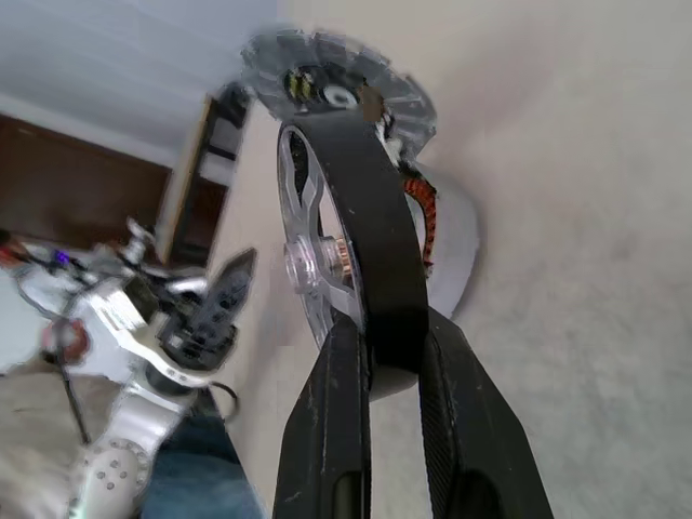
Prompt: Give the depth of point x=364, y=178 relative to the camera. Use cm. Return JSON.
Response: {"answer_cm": 9}

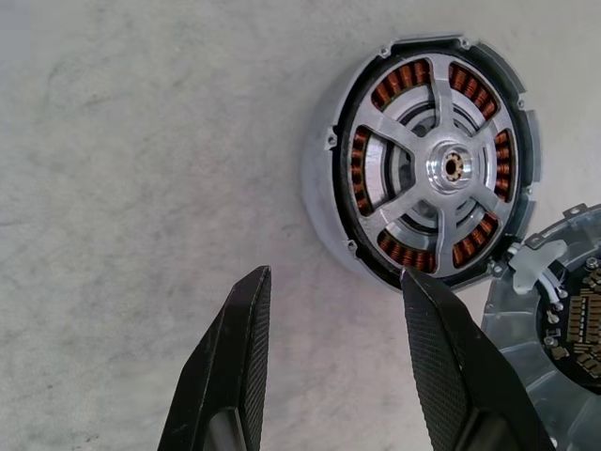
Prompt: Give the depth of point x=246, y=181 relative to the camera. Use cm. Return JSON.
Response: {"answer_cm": 14}

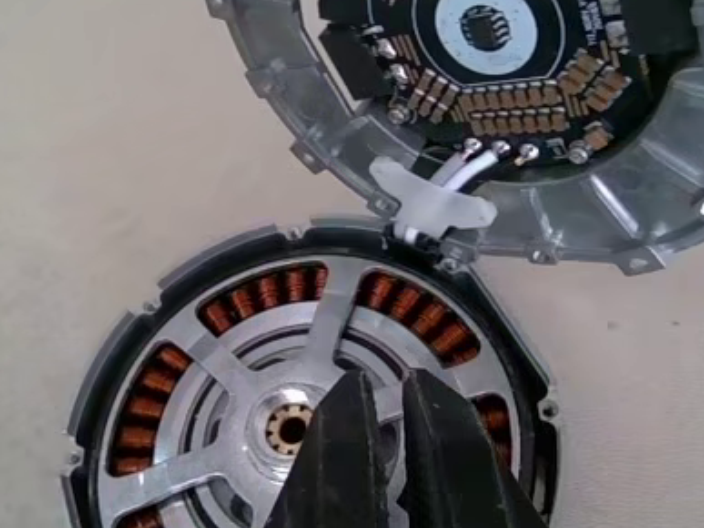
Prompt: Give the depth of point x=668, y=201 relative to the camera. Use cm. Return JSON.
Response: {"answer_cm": 9}

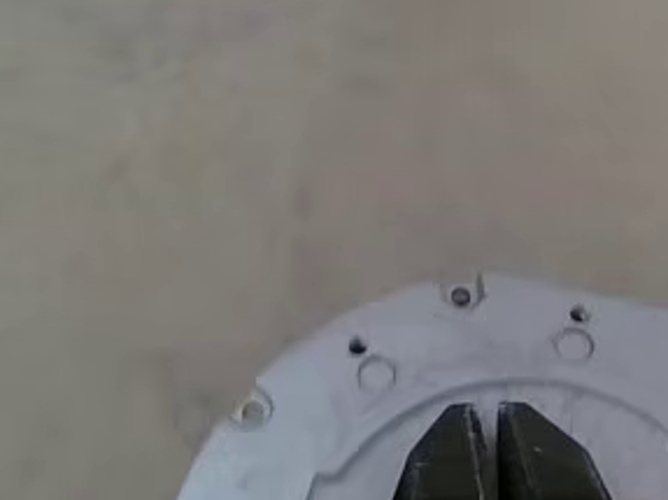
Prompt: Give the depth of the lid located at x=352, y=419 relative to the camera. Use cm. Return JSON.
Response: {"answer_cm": 11}

